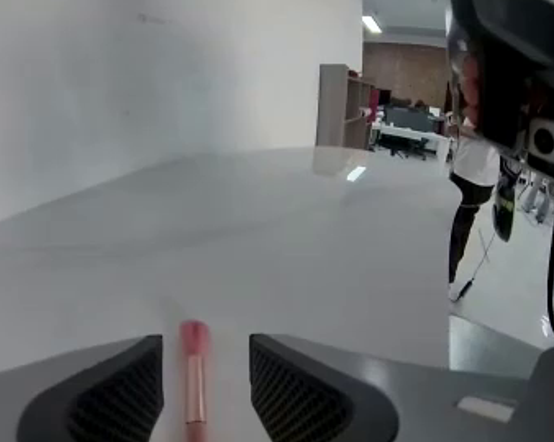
Prompt: what's the real distance the point at pixel (258, 244) to the surface at (231, 174)
Answer in centimetres. Round it.
Response: Looks like 25 cm.

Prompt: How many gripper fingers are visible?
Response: There are two gripper fingers visible.

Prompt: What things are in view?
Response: pink stick, black gripper fingers, white table, shelf, desk, person

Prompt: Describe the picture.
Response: Two black gripper fingers point toward a slim pink stick on a white surface, with a shelf, a desk and part of a person in the background.

Prompt: The point at pixel (258, 244) further away than the surface at (25, 365)? Return a boolean.
Response: true

Prompt: From the surface at (100, 306), how far is the surface at (345, 28) (centimetres)? Round it.
Response: roughly 184 cm

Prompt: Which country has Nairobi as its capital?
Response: Kenya

